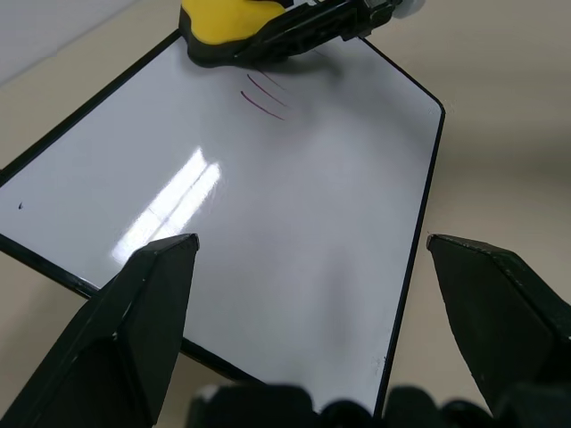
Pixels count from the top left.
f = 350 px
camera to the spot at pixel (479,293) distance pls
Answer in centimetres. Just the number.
7.8
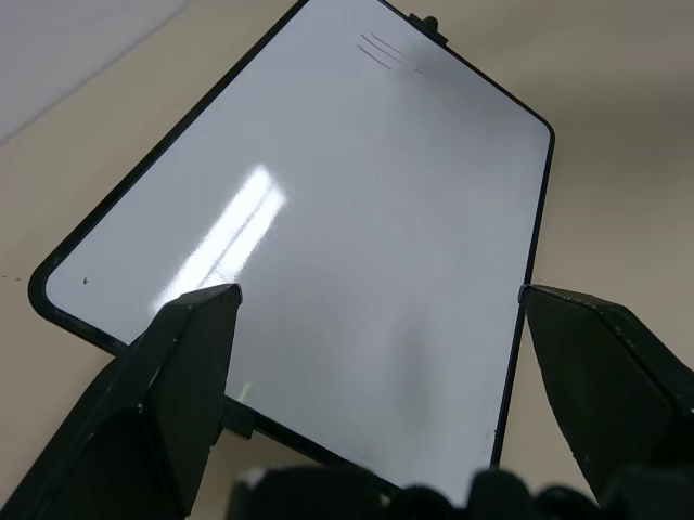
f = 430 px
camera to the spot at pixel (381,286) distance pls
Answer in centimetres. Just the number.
17.9
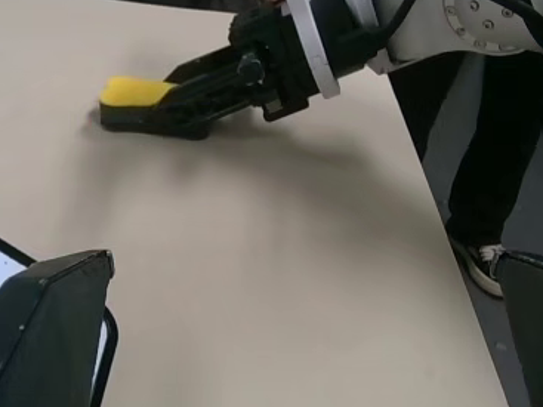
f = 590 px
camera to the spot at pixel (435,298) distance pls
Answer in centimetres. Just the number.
31.4
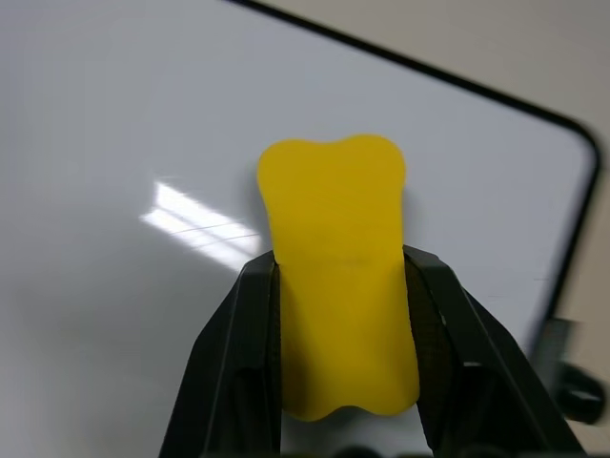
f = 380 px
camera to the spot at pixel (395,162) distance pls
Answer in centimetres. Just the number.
9.4
